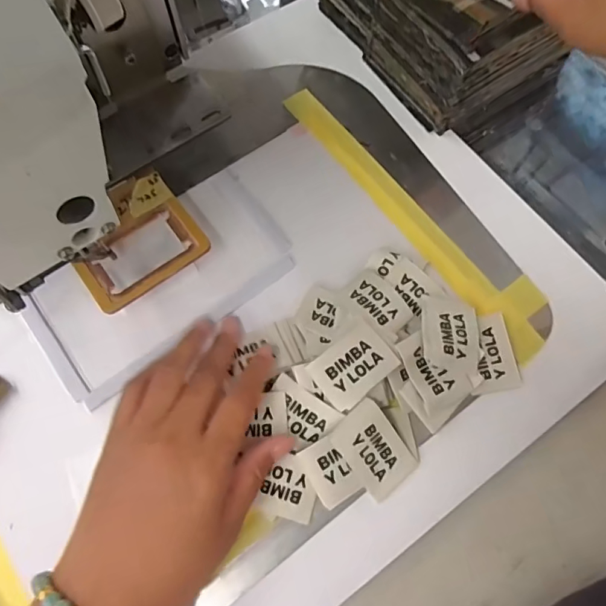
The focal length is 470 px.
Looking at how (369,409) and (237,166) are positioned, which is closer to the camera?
(369,409)

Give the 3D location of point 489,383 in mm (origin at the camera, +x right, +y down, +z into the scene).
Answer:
(117, 51, 298)

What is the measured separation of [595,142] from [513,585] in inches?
13.09

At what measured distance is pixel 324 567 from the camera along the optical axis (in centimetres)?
26.8

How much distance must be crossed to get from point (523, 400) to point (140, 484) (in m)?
0.227

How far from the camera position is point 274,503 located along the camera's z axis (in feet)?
0.889

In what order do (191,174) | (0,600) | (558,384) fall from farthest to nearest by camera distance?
(191,174) > (558,384) > (0,600)

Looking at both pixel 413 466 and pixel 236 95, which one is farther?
pixel 236 95

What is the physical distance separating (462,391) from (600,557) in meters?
0.126

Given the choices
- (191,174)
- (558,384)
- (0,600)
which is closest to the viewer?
(0,600)

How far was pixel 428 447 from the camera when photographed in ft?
0.944

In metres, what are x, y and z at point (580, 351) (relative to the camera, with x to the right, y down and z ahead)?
(0.182, 0.032, 0.311)

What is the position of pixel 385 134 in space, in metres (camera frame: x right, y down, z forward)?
(0.065, -0.132, 0.372)

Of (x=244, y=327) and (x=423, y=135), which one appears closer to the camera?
(x=244, y=327)

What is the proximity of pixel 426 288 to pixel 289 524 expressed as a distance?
0.169m

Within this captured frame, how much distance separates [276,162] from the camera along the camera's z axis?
1.190 feet

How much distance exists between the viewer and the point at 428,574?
0.281 metres

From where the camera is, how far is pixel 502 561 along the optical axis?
28.3cm

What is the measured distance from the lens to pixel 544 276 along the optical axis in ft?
1.076

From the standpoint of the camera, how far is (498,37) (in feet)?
0.993

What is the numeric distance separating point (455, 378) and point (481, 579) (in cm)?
11.8

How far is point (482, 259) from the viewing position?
33.4cm

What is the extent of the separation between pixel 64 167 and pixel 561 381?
0.306 metres
